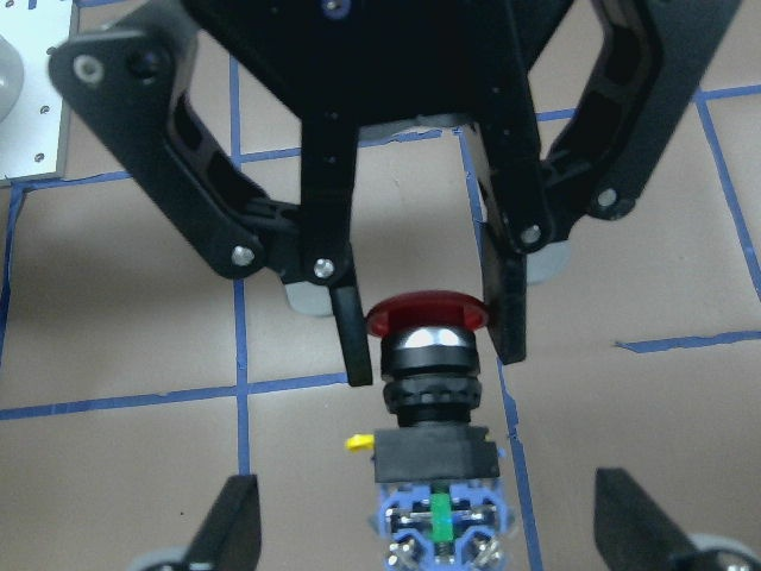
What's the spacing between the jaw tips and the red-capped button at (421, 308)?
51 millimeters

